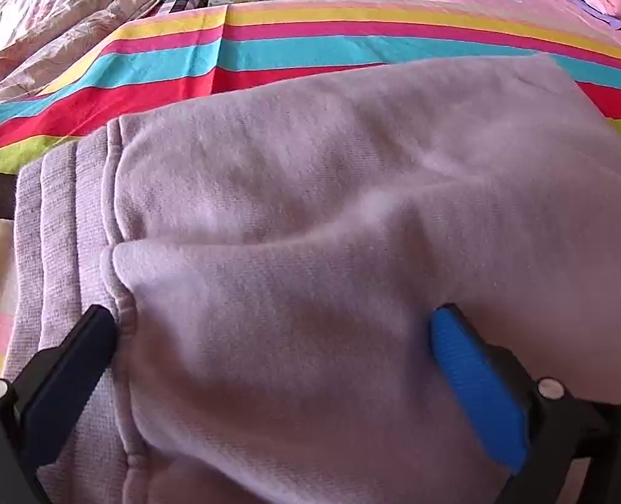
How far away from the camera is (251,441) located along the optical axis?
86mm

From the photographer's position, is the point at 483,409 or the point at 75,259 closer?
the point at 483,409

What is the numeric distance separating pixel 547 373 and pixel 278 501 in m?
0.089

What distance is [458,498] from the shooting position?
0.080 m

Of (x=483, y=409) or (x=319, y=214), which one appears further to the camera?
(x=319, y=214)

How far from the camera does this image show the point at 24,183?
0.413 feet

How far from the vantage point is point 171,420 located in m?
0.085

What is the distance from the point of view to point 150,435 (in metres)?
0.085

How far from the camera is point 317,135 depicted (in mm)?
140

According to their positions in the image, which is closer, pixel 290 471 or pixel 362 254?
pixel 290 471

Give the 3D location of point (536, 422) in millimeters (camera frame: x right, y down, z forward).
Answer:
(51, 39, 67)

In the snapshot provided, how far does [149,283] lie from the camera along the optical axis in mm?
103

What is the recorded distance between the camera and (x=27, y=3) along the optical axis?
73.7cm

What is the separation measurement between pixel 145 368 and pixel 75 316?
3.2cm

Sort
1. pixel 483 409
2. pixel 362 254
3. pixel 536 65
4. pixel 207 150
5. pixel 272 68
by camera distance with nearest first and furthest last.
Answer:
pixel 483 409
pixel 362 254
pixel 207 150
pixel 536 65
pixel 272 68

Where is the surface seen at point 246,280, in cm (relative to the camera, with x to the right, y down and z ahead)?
(-1.7, 0.8, 10.2)

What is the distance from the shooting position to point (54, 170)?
128 mm

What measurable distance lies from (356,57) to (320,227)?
238 millimetres

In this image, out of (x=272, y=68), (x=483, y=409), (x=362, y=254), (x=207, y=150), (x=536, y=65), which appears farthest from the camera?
(x=272, y=68)

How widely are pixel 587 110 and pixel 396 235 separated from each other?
18.1 cm

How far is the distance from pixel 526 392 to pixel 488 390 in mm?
10

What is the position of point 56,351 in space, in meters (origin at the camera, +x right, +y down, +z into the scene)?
(-0.062, 0.027, 0.077)

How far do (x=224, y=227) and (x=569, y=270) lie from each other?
0.409ft
